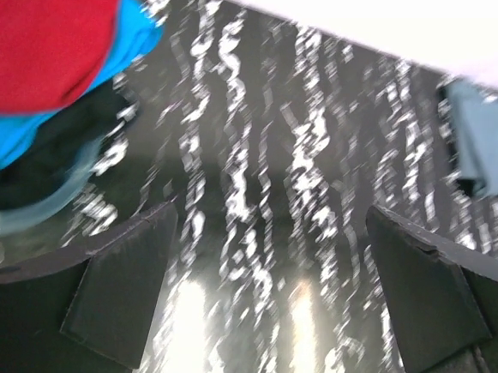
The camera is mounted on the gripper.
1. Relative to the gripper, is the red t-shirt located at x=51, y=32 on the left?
yes
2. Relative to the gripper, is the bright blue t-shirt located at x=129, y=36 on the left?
yes
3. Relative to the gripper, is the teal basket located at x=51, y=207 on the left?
yes
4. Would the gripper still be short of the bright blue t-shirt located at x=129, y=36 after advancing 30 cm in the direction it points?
no
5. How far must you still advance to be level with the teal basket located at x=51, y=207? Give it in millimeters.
74 mm
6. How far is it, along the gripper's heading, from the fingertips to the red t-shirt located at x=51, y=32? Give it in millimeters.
178 mm
